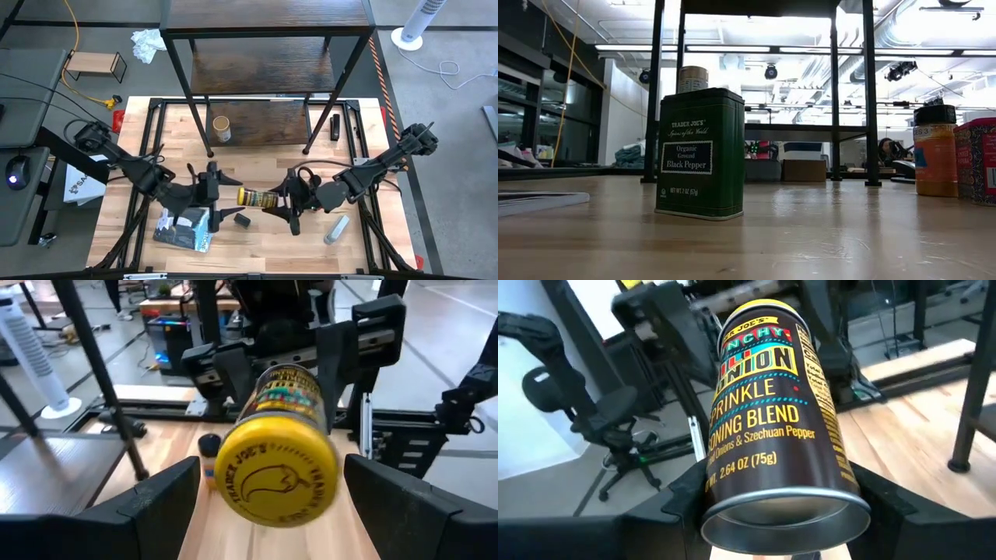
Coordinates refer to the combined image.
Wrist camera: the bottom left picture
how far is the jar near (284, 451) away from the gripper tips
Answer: I estimate 0.031 meters.
